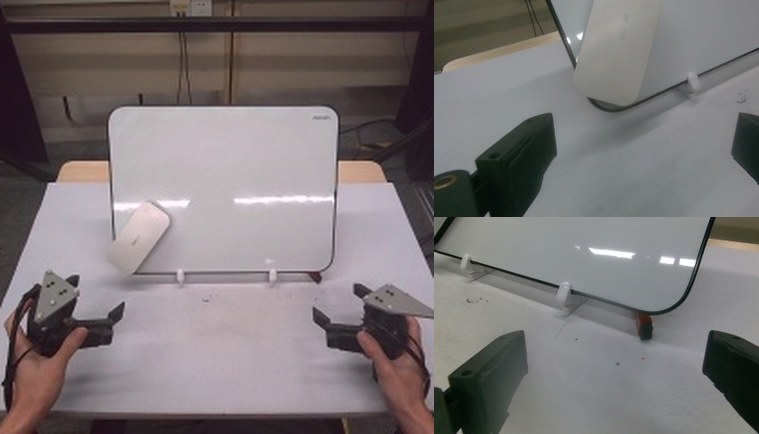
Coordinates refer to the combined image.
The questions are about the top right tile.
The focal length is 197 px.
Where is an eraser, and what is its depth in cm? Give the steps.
Pixel: (620, 50)
Opposite edges: (583, 38), (649, 55)
Size in pixels = sqrt((649 - 583)^2 + (55 - 38)^2) = 68 px
Physical size: about 6.0 cm
Depth = focal length * physical size / size in pixels = 197 * 6.0 / 68 = 17.4 cm
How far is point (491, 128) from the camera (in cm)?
23.7
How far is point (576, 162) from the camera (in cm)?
19.5
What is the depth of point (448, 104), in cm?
27.4
